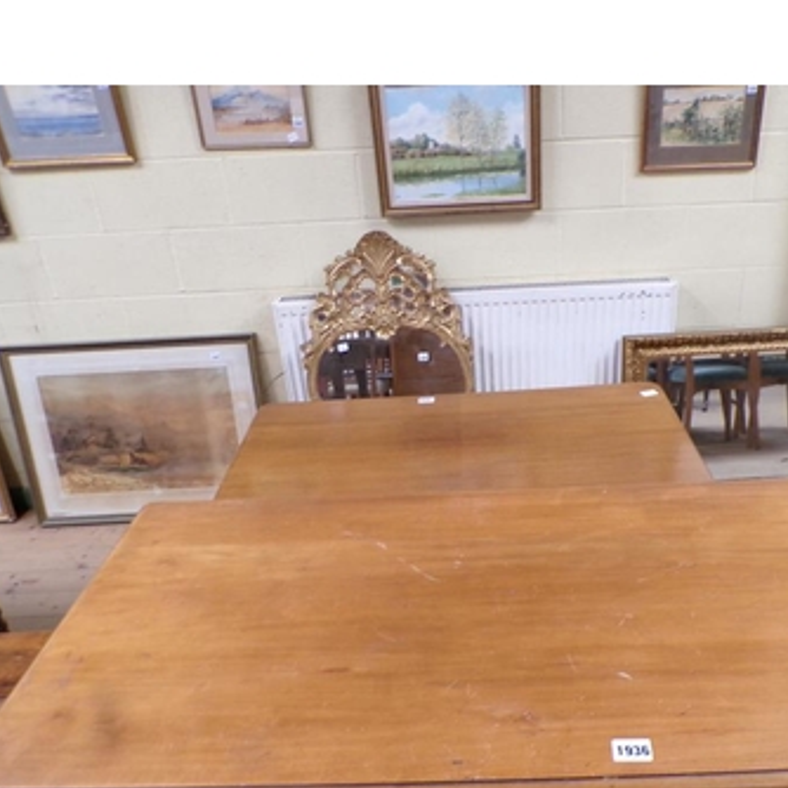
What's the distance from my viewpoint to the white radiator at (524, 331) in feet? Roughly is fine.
9 feet.
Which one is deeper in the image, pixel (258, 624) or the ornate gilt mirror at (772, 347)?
I think the ornate gilt mirror at (772, 347).
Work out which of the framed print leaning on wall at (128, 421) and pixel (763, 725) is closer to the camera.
Pixel (763, 725), it seems.
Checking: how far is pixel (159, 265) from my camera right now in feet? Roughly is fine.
9 feet, roughly.
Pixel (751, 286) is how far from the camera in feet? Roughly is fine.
Estimated at 9 feet.
